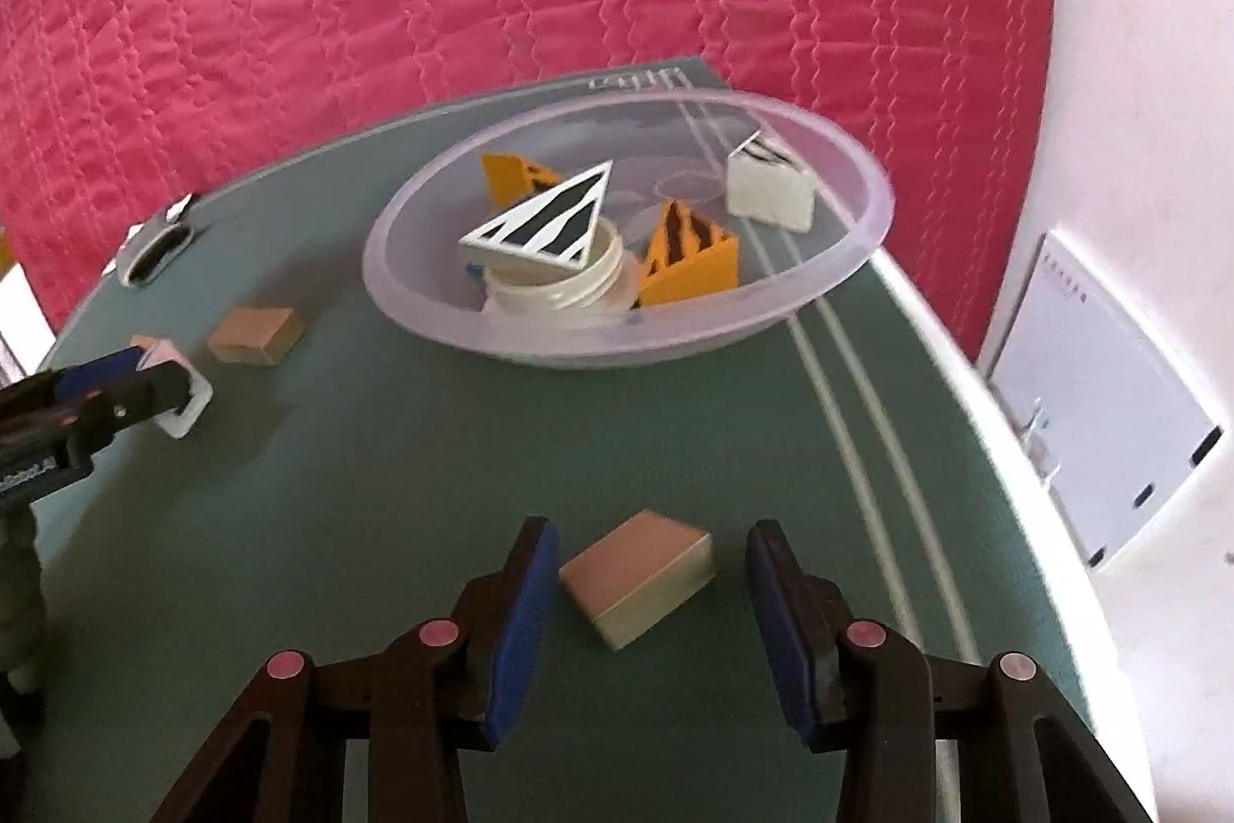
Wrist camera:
From this photo, how wide is the tan block seen at (654, 562)?
(A) 68 mm
(B) 31 mm
=> B
For this photo, is the translucent plastic bowl or the tan block seen at (654, 562) closer to the camera?
(A) the tan block
(B) the translucent plastic bowl
=> A
